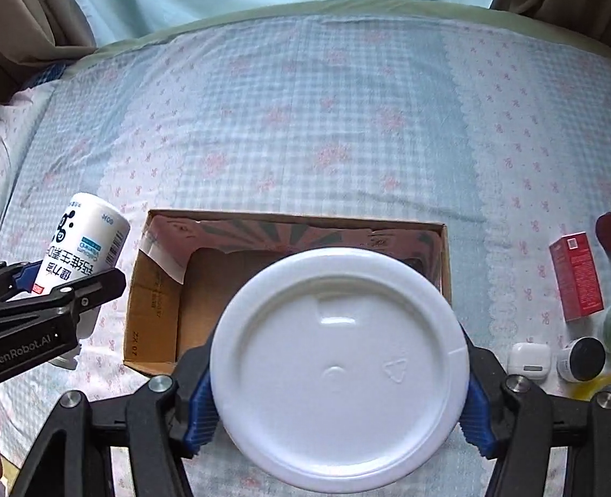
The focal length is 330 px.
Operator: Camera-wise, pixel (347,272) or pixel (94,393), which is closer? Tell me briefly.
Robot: Pixel (347,272), by the look of it.
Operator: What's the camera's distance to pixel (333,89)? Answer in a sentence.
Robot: I'd say 47 centimeters.
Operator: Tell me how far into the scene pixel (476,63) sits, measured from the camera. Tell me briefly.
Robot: 44 centimeters.
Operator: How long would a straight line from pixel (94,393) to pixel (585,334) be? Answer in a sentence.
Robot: It comes to 68 centimeters.
